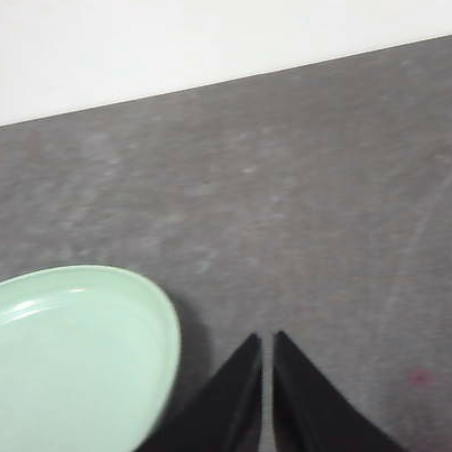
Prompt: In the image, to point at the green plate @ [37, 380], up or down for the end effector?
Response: down

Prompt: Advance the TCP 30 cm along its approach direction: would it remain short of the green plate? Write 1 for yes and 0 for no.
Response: 0

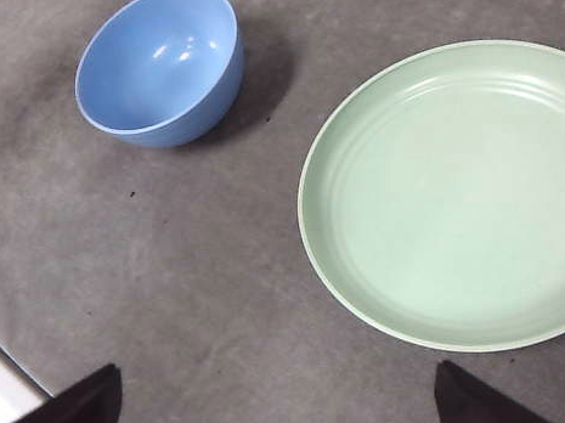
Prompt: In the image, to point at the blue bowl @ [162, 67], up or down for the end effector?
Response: up

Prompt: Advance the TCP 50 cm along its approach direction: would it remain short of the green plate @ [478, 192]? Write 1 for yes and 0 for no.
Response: 0

